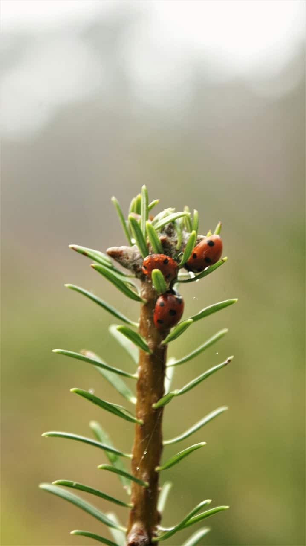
[request] How long is the green pine needle at (85, 441) please in cm? Answer in a sentence.
[reply] Measured end to end, the green pine needle at (85, 441) is approximately 1.5 cm.
[request] Range to the ladybug with black spots at (205, 254) in cm? Answer in a sentence.
[reply] In this image, the depth of the ladybug with black spots at (205, 254) is roughly 10.2 cm.
